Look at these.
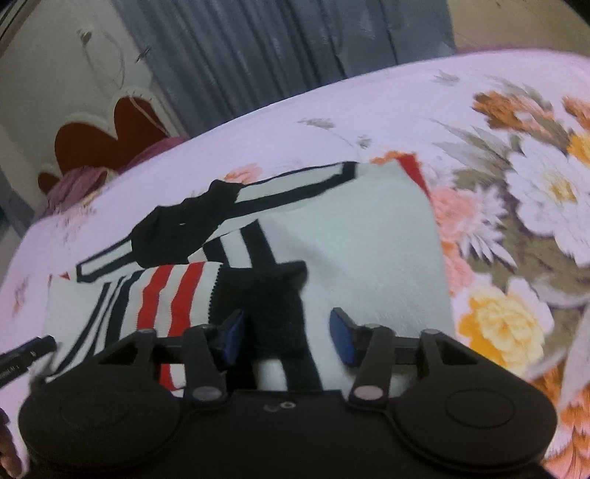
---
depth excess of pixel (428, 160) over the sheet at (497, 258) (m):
0.078
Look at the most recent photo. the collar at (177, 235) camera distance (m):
0.280
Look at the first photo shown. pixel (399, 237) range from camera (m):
0.176
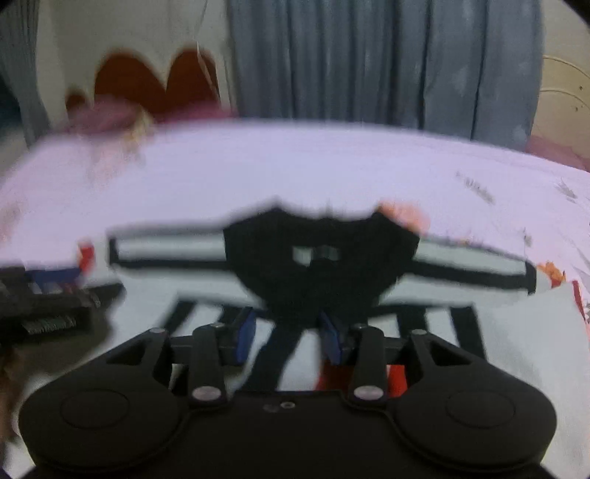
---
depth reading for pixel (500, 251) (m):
0.197
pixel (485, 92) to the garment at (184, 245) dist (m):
1.416
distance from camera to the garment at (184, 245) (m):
0.229
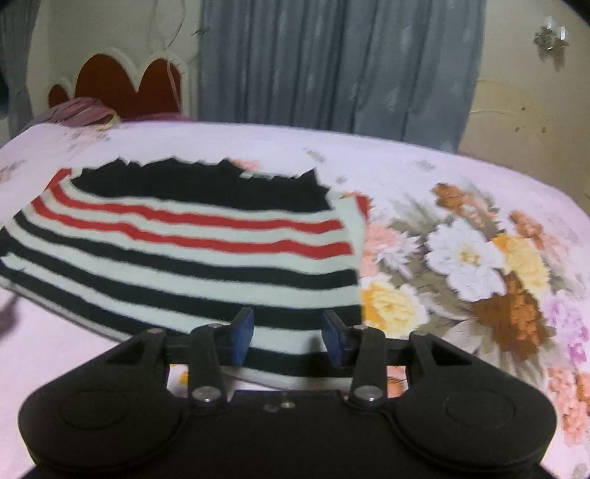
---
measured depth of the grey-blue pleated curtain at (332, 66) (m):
1.238
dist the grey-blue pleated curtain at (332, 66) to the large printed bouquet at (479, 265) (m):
1.407
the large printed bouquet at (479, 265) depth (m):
0.280
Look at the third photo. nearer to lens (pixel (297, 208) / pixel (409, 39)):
pixel (297, 208)
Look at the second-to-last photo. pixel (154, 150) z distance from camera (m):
0.390
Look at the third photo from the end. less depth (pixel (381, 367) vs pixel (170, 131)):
pixel (381, 367)
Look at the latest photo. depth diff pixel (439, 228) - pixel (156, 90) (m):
-1.034
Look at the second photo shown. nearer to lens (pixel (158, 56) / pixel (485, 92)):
pixel (485, 92)
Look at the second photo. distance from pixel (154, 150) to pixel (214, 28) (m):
1.229
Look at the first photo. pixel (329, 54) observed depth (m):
1.079
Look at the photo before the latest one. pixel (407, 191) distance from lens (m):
0.269
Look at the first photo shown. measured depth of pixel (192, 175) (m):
0.365
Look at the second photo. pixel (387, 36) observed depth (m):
0.941
